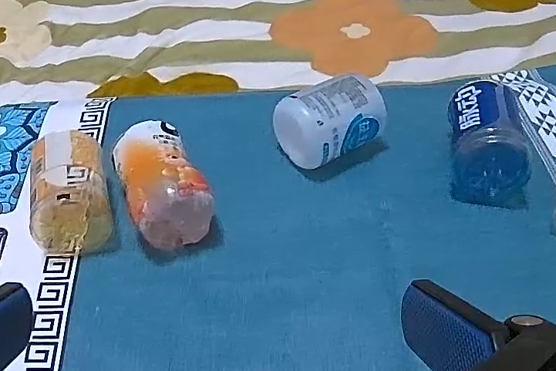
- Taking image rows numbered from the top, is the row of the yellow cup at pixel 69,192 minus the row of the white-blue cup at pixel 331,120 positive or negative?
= positive
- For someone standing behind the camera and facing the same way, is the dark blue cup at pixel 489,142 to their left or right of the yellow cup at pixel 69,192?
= right
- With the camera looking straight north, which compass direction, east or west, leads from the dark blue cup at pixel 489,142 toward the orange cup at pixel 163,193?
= west
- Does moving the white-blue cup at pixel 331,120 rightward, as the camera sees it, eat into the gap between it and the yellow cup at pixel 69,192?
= no
